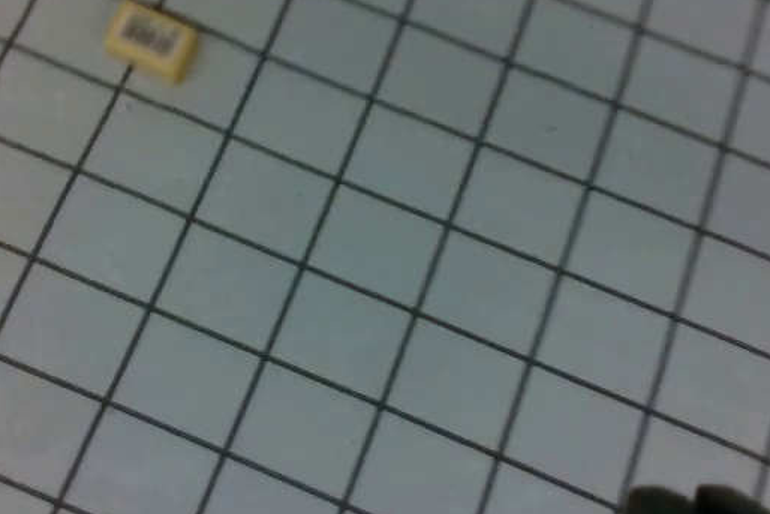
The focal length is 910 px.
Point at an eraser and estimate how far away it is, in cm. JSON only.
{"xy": [144, 36], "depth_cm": 39.7}
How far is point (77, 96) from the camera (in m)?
0.391
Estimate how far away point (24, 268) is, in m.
0.372
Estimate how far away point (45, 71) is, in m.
0.392
